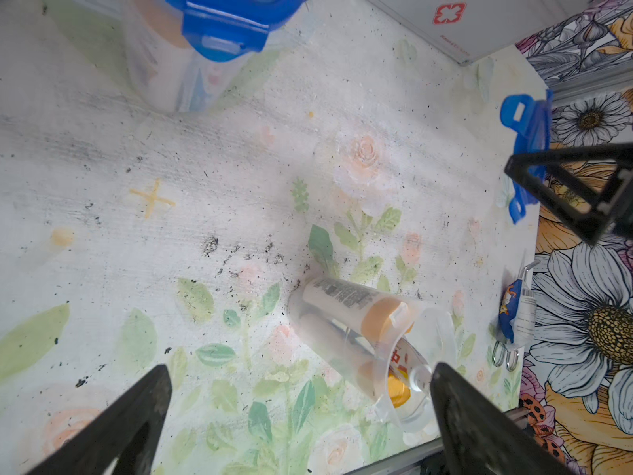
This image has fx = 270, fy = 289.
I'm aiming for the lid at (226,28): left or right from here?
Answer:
Left
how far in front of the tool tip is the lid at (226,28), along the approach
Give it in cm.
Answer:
7 centimeters
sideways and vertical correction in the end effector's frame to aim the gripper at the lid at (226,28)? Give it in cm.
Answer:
Left: 3 centimeters, up: 11 centimeters
